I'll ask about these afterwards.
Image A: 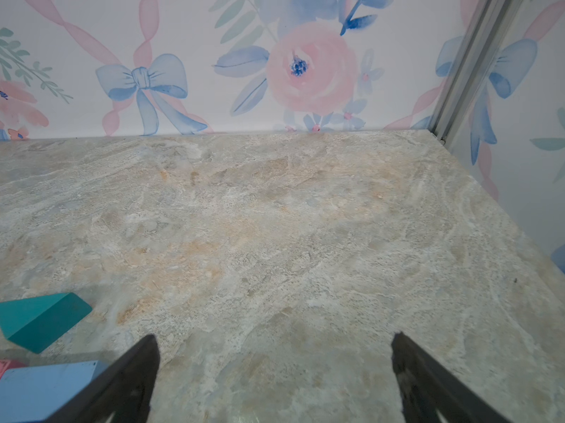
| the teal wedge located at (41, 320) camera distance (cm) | 17 |
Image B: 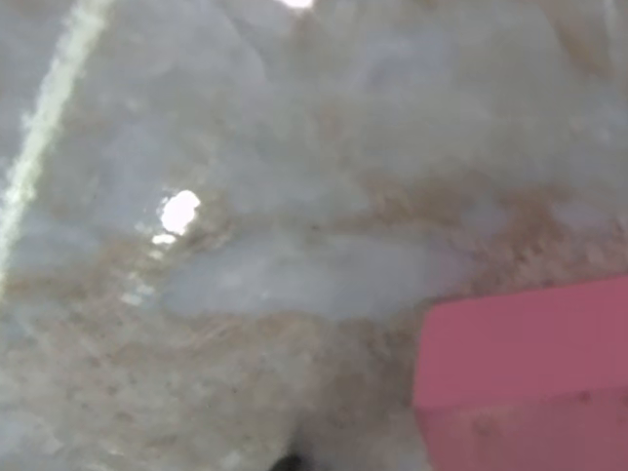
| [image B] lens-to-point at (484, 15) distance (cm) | 6 |
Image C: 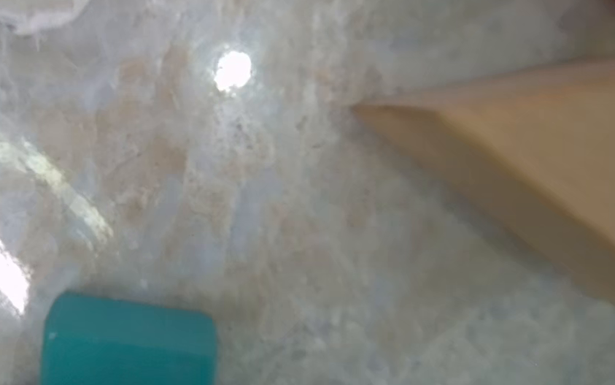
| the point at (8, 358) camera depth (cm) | 9 |
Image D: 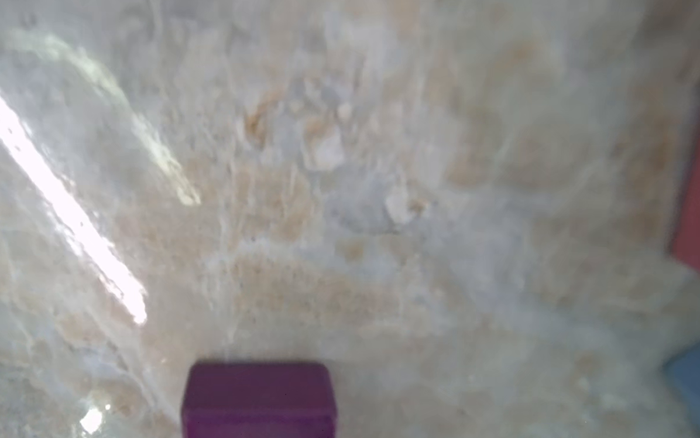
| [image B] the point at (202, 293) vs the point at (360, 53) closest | point at (360, 53) |
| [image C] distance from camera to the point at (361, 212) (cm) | 10 |
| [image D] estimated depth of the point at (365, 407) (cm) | 9 |
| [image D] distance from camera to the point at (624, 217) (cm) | 8 |
